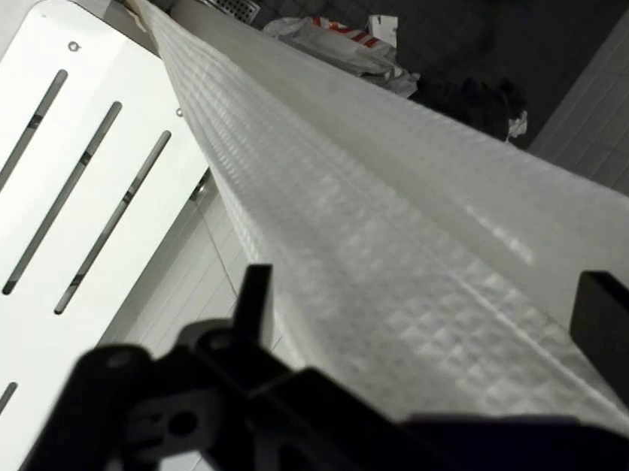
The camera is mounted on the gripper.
Which is the far one, the spot at (x=113, y=139) or the spot at (x=136, y=324)?
spot at (x=136, y=324)
how far away is the spot at (x=117, y=231) from the camera in this shot
Measure in inches.
35.4
What is the depth separation between the spot at (x=43, y=390) and the spot at (x=280, y=13), the farther of the two, in inches?
16.1
